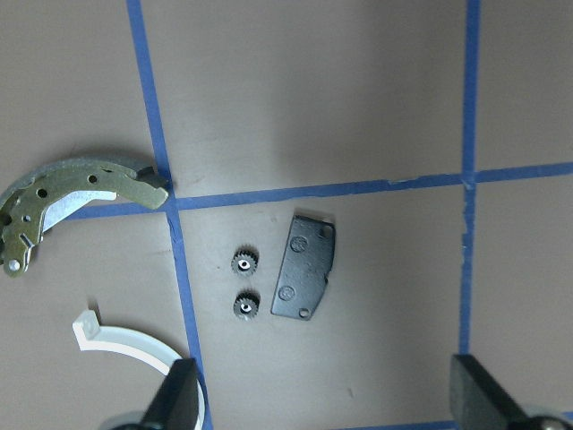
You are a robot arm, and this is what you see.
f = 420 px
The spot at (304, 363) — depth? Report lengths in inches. The depth is 15.0 in.
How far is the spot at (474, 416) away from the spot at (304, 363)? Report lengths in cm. Roughly 26.8 cm.
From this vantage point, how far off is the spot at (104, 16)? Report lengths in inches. Estimated at 11.7 in.
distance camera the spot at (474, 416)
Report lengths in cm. Looks like 12.6 cm.
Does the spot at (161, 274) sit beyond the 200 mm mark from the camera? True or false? true
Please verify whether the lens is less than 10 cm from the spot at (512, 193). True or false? false
